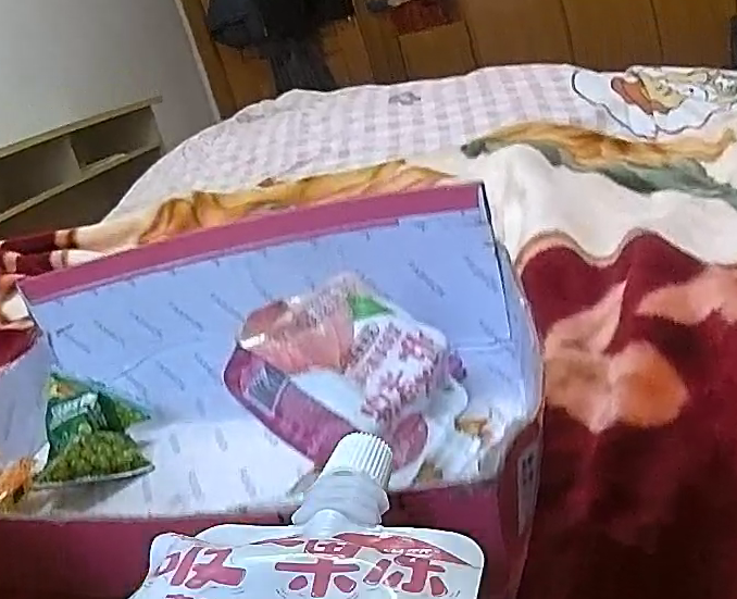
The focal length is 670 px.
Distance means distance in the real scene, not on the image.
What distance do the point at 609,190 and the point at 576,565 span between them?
1.430ft

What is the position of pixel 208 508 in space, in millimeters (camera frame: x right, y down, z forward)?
(-66, 86, 262)

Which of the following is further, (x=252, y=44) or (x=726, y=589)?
(x=252, y=44)

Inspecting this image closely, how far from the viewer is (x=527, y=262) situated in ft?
1.360

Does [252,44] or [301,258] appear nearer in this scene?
[301,258]

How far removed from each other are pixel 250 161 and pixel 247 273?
777mm

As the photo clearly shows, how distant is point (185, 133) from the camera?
3.225m

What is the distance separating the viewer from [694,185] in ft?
1.837

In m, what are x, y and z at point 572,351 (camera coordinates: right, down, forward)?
(0.098, 0.021, 0.311)

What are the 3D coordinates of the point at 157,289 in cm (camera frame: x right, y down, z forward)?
(-11.2, -0.7, 34.8)

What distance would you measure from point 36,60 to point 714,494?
102.89 inches

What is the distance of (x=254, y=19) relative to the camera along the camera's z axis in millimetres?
3168

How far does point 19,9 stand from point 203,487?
8.348ft

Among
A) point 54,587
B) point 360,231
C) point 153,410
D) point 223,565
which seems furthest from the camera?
point 153,410

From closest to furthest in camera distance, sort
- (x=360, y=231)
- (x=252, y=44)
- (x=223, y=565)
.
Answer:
(x=223, y=565) < (x=360, y=231) < (x=252, y=44)

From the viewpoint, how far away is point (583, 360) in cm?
30.0

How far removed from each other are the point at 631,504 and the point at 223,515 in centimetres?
13.5

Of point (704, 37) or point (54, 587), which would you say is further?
point (704, 37)

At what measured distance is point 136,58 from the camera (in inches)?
113.85

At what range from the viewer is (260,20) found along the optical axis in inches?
124.72

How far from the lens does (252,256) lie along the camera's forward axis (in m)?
0.330

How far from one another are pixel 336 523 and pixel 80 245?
0.734 metres

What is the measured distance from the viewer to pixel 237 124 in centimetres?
131.2
